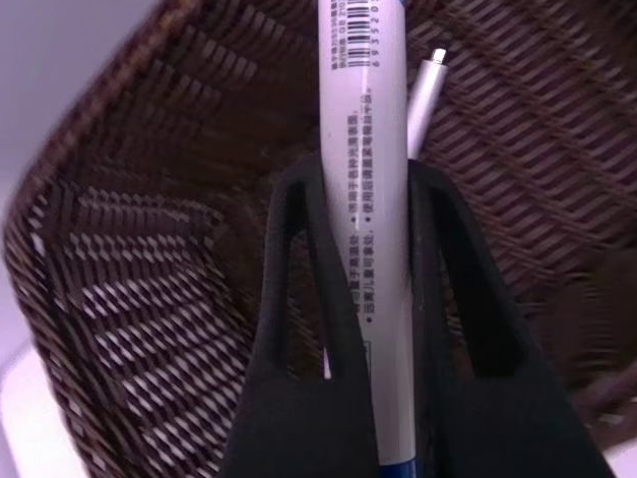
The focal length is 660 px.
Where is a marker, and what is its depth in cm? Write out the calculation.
Pixel: (363, 85)
Endpoints: (326, 185), (408, 182)
Size in pixels = √((408 − 326)² + (185 − 182)²) = 82 px
True size ≈ 1.4 cm
Distance from the camera = focal length × true size / size in pixels = 660 × 1.4 / 82 = 11.3 cm
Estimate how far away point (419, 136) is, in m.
0.275
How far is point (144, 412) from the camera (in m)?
0.278
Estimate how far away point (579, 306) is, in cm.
22.2
